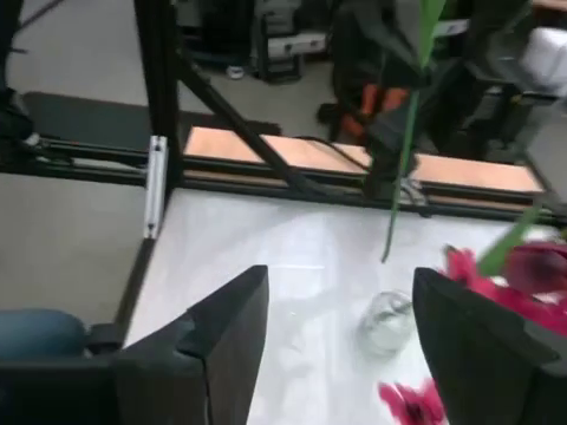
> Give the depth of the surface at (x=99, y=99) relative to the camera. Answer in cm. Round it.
226
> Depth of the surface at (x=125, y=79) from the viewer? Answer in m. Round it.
2.44
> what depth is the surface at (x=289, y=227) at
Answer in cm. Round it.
62
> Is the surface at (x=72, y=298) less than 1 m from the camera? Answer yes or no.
no
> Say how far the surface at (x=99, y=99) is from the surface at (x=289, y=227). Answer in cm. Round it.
208
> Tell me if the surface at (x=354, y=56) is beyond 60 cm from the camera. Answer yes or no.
no
